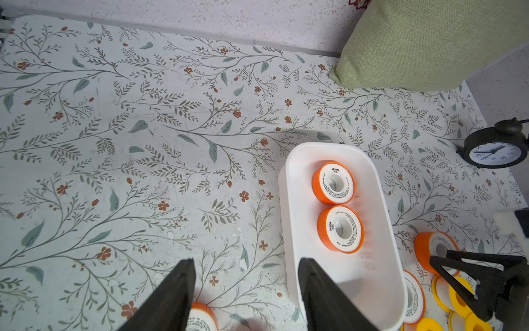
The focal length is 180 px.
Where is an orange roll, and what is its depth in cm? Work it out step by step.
Location: (432, 243)
Edge pixels: (419, 263), (445, 233)
Size in pixels = sqrt((445 - 419)^2 + (263 - 233)^2) = 40 px
Actual size: about 7.3 cm
Distance = focal length * actual size / size in pixels = 180 * 7.3 / 40 = 32.9 cm
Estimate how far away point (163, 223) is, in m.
0.272
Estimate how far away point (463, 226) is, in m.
0.383
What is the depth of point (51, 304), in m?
0.221
